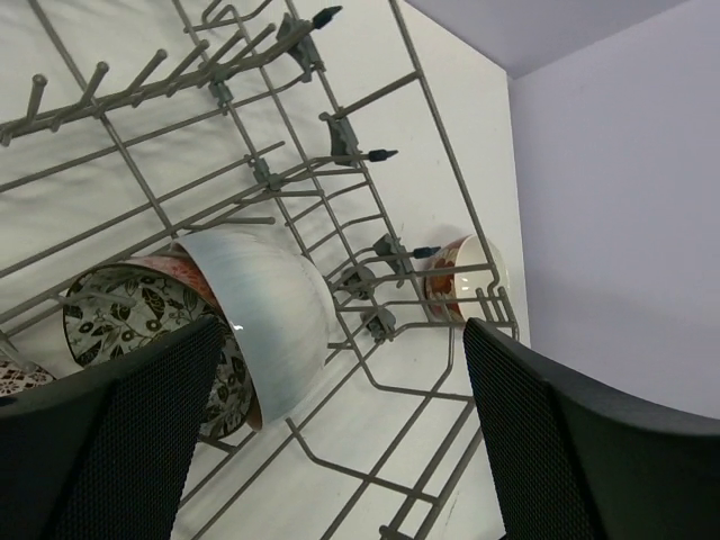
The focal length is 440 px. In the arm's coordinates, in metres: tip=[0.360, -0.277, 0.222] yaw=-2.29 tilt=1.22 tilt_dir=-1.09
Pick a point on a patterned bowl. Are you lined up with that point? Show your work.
Patterned bowl: at (124, 304)
Where the gripper would land if lowered vertically: (242, 330)
Offset right in the picture: about -0.019 m
Offset up in the picture: about 0.018 m
Picture right, in the arm's axes = (cos(yaw), sin(yaw)) = (cos(-2.29), sin(-2.29)) = (-0.659, -0.752)
Picture up, in the arm's axes = (-sin(yaw), cos(yaw)) = (0.752, -0.659)
Move = offset right * picture right + offset up * picture up = -0.019 * (-0.659, -0.752) + 0.018 * (0.752, -0.659) = (0.026, 0.002) m
Target = tip + move = (0.360, -0.277) + (0.026, 0.002) = (0.386, -0.275) m
Length of the move = sqrt(0.026^2 + 0.002^2) = 0.026 m
Lined up (within 0.02 m)? 0.026 >= 0.02, so no
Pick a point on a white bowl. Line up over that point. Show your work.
White bowl: at (273, 297)
Where the gripper would land if lowered vertically: (242, 330)
Offset right in the picture: about 0.016 m
Offset up in the picture: about 0.017 m
Picture right, in the arm's axes = (cos(yaw), sin(yaw)) = (cos(-2.29), sin(-2.29)) = (-0.659, -0.752)
Picture up, in the arm's axes = (-sin(yaw), cos(yaw)) = (0.752, -0.659)
Move = offset right * picture right + offset up * picture up = 0.016 * (-0.659, -0.752) + 0.017 * (0.752, -0.659) = (0.002, -0.023) m
Target = tip + move = (0.360, -0.277) + (0.002, -0.023) = (0.362, -0.300) m
Length of the move = sqrt(0.002^2 + (-0.023)^2) = 0.023 m
Lined up before the move (within 0.02 m)? 0.023 >= 0.02, so no
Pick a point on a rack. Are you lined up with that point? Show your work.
Rack: at (358, 272)
Where the gripper would land if lowered vertically: (242, 330)
Offset right in the picture: about 0.176 m
Offset up in the picture: about 0.063 m
Picture right, in the arm's axes = (cos(yaw), sin(yaw)) = (cos(-2.29), sin(-2.29)) = (-0.659, -0.752)
Picture up, in the arm's axes = (-sin(yaw), cos(yaw)) = (0.752, -0.659)
Move = offset right * picture right + offset up * picture up = 0.176 * (-0.659, -0.752) + 0.063 * (0.752, -0.659) = (-0.069, -0.174) m
Target = tip + move = (0.360, -0.277) + (-0.069, -0.174) = (0.291, -0.451) m
Length of the move = sqrt((-0.069)^2 + (-0.174)^2) = 0.187 m
Lined up (within 0.02 m)? 0.187 >= 0.02, so no
